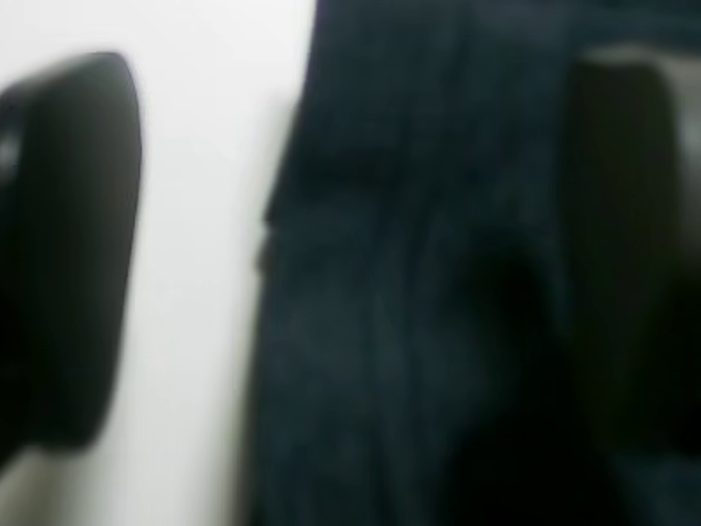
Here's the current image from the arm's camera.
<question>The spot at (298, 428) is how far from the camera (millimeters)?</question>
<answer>131mm</answer>
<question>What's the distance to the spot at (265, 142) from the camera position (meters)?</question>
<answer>0.149m</answer>
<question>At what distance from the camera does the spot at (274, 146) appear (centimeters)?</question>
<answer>14.9cm</answer>
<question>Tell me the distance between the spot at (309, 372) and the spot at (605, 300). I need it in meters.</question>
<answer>0.050m</answer>
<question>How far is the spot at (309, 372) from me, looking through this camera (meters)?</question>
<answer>0.134m</answer>
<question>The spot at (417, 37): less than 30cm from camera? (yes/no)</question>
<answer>yes</answer>
